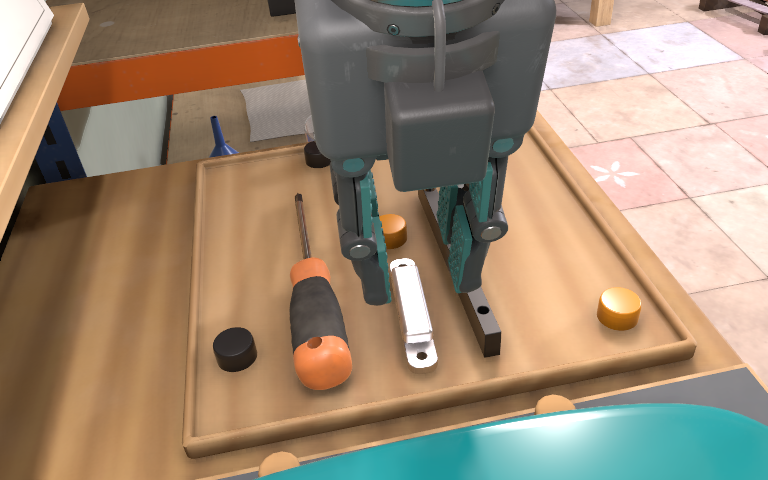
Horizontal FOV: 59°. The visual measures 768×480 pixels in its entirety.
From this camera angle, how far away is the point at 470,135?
0.696ft

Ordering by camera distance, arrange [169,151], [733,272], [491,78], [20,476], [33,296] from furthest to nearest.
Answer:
[733,272], [169,151], [33,296], [20,476], [491,78]

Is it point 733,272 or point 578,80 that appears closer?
point 733,272

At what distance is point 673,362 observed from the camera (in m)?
0.403

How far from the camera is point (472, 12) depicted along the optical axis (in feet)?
0.650

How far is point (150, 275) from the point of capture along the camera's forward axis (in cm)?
50.0

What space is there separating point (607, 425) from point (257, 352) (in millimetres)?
215

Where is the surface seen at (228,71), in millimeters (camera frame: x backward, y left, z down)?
(-627, 144, -156)

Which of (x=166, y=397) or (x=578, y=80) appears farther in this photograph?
(x=578, y=80)

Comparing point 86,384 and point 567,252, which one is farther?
point 567,252

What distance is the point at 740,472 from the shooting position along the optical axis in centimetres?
28.0

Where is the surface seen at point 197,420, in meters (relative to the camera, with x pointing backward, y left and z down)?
(-0.384, 0.106, 0.102)

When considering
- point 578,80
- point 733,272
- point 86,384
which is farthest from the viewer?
point 578,80

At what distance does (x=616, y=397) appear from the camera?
1.203 feet

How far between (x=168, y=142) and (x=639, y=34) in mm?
2245

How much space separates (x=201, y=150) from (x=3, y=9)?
0.966 metres

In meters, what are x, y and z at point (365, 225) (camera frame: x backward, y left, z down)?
(-0.281, 0.008, -0.006)

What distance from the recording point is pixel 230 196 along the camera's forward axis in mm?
560

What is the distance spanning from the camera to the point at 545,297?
44.3 centimetres

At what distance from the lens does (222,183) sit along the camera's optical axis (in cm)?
57.6

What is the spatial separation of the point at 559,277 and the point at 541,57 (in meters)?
0.261

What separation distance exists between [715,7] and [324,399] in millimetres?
3223

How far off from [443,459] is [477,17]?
0.186 metres
